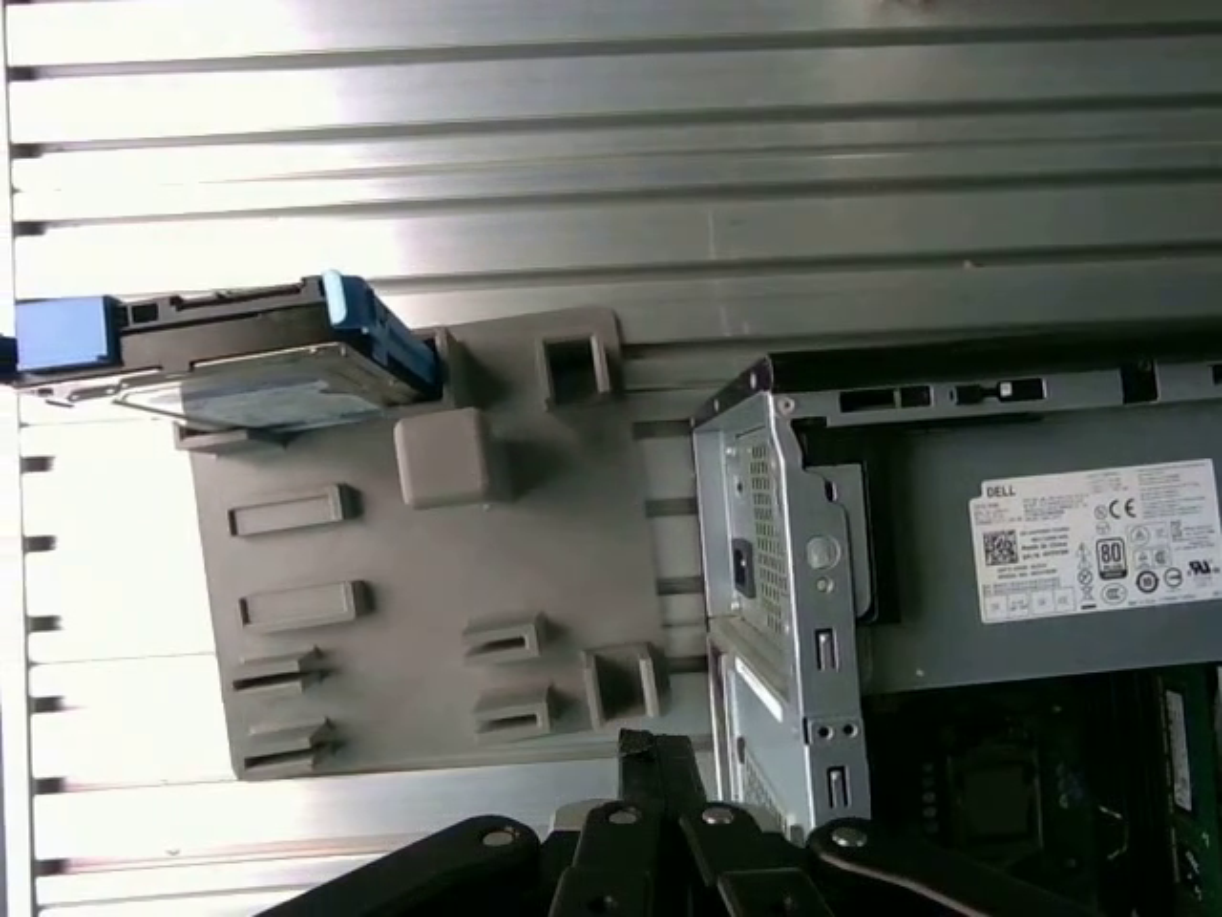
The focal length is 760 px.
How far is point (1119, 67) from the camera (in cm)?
39.2
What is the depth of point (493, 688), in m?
0.37
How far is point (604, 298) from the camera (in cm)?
38.2
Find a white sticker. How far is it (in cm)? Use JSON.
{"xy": [1110, 539], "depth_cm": 22.6}
